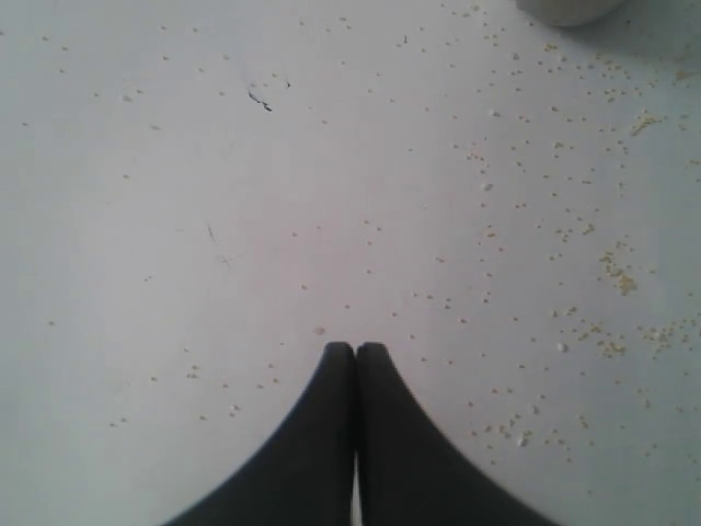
Give the depth of the point at <678, 248> relative to the camera.
(A) 44.2 cm (B) 69.0 cm (C) 28.3 cm (D) 107.9 cm
(C)

Has the point at <455, 228> got more than 70 cm of space between it and the camera?
(A) No (B) Yes
(A)

Any idea how far the point at <399, 386> is from the point at <376, 341>?
(A) 11.0 cm (B) 16.7 cm (C) 25.2 cm
(B)

Depth reading at the point at <269, 444>?
(A) 21.5 cm (B) 7.8 cm (C) 12.9 cm
(B)

How far is the point at <399, 386> from where the picture was taken?
(A) 9.6 cm (B) 6.2 cm
(A)

Estimate the real-world distance between the point at <678, 248> and the point at <195, 376>.
(A) 87.3 cm (B) 25.1 cm (C) 46.8 cm
(B)

Say the depth of the point at <57, 347>.
(A) 46.0 cm (B) 85.5 cm (C) 24.7 cm (D) 159.0 cm
(C)

